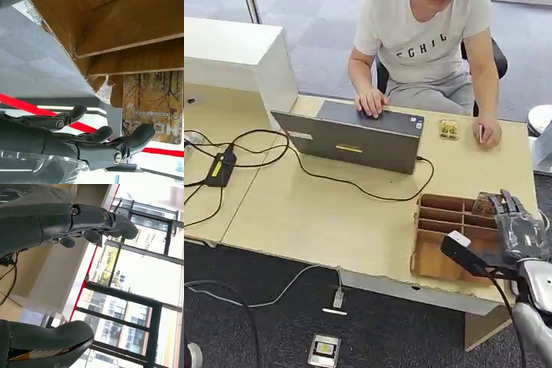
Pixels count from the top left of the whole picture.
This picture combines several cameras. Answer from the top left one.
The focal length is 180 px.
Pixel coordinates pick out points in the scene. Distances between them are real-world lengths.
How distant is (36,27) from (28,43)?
373 millimetres

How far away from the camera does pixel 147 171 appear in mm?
3351

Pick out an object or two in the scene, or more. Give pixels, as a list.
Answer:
- card (153, 106)

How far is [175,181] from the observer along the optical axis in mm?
3031

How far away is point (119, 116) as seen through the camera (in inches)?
50.19

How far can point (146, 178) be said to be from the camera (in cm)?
333.1

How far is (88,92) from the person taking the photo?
3.203m

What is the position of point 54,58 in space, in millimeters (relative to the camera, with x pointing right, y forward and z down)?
(-442, 2218, -400)

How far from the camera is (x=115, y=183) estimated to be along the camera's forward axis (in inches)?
139.09

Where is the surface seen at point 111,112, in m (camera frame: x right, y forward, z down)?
(0.147, 1.331, 0.148)

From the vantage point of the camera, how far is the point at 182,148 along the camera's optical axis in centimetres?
317.8

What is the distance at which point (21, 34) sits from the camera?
1.864 m
